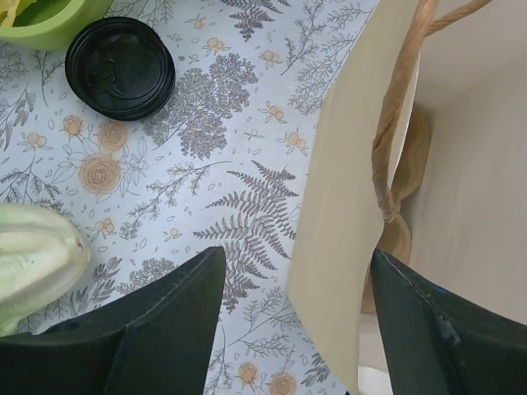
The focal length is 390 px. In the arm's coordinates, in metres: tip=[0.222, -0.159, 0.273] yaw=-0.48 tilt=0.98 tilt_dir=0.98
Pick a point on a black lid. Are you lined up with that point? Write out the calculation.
Black lid: pixel (119, 64)
Where the gripper would land if lowered straight down: (261, 251)
Gap right in the picture: about -0.139 m
Gap up in the picture: about 0.177 m
Picture right, in the arm's axes = (cos(yaw), sin(yaw)) = (cos(-0.48), sin(-0.48)) = (0.887, -0.462)
Picture up, in the arm's axes = (-sin(yaw), cos(yaw)) = (0.462, 0.887)
Move = gap right * picture right + gap up * picture up = -0.139 * (0.887, -0.462) + 0.177 * (0.462, 0.887) = (-0.042, 0.221) m
Target = tip + move = (0.222, -0.159) + (-0.042, 0.221) = (0.180, 0.062) m
Distance to move = sqrt((-0.042)^2 + 0.221^2) = 0.225 m
Lined up (within 0.02 m)? 0.225 >= 0.02, so no
